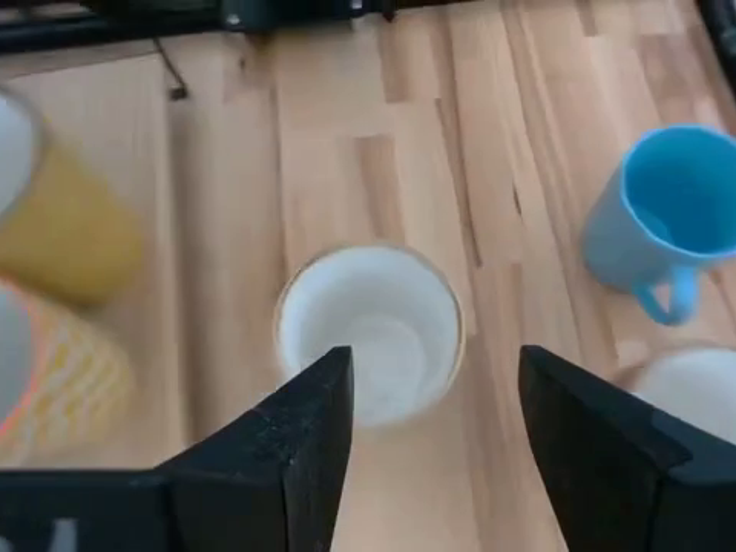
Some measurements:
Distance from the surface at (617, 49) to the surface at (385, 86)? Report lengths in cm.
21.0 cm
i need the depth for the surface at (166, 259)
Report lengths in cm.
34.8 cm
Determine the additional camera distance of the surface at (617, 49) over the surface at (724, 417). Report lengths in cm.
20.6 cm
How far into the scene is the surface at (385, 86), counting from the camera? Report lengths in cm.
43.2 cm
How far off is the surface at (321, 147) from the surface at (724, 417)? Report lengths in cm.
33.2 cm
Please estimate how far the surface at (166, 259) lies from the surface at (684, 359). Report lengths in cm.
31.7 cm
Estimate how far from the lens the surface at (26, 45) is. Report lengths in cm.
46.3 cm
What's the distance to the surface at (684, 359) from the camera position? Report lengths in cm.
22.9 cm
